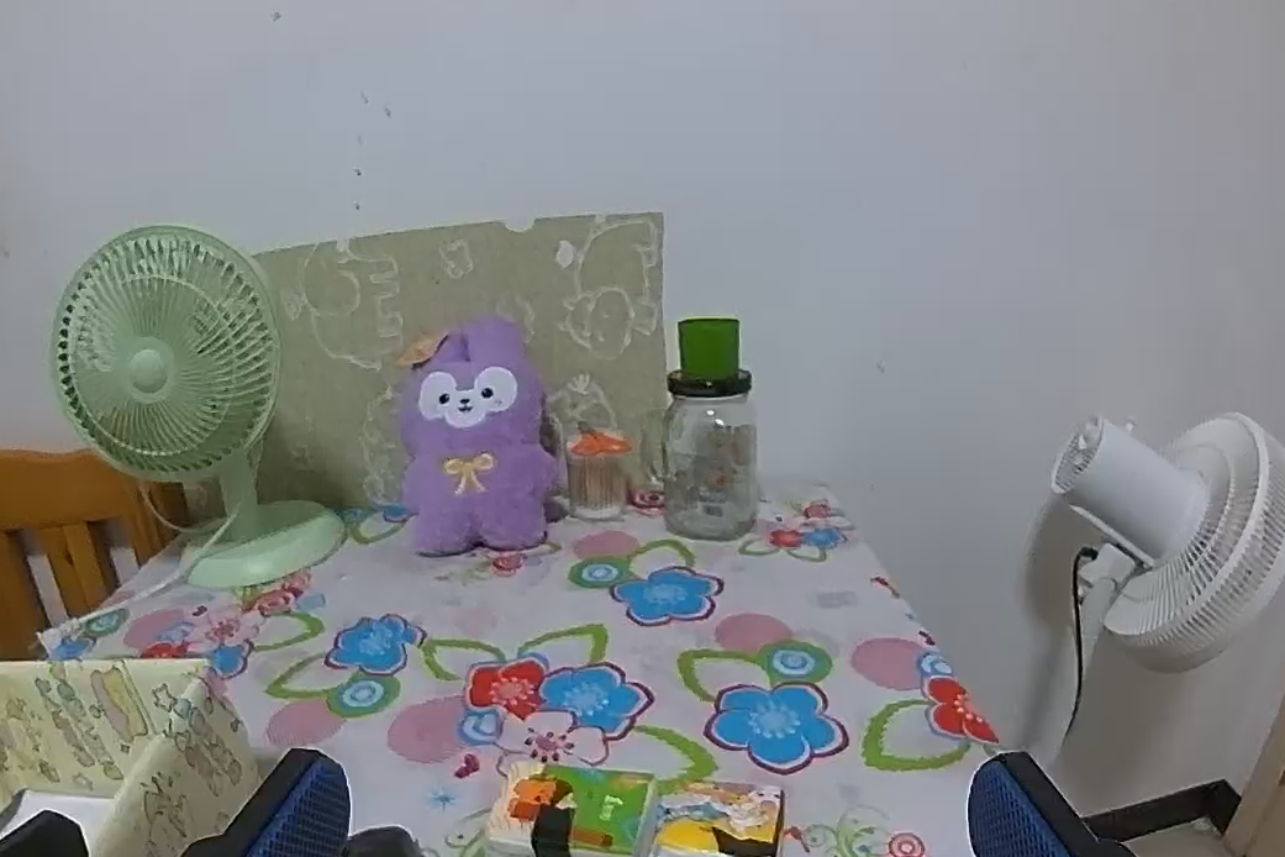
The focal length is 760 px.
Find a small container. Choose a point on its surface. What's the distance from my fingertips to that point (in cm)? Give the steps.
Where the fingertips would meet: pixel (662, 752), depth ≈ 12.9 cm
Small container: pixel (707, 429), depth ≈ 63.5 cm
Forward = object depth − fingertip depth = 63.5 − 12.9 = 50.6 cm
Right of the fingertips ≈ 4.2 cm
Down from the fingertips ≈ -13.2 cm
Straight-line distance = √(forward² + right² + down²) = √(50.6² + 4.2² + (-13.2)²) = 52.5 cm
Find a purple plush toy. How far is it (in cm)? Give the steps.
Pixel: (480, 479)
Opposite edges: (402, 439), (539, 430)
Span in pixels = √((539 − 402)² + (439 − 430)²) = 137 px
Physical span ≈ 12.7 cm
Distance = focal length × physical span / span in pixels = 760 × 12.7 / 137 = 70.5 cm
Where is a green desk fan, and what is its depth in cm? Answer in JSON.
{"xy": [166, 329], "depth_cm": 48.6}
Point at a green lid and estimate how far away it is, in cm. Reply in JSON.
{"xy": [707, 345], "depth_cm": 61.4}
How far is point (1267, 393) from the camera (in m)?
0.793
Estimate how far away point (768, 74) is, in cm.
63.9
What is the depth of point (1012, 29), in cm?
61.4
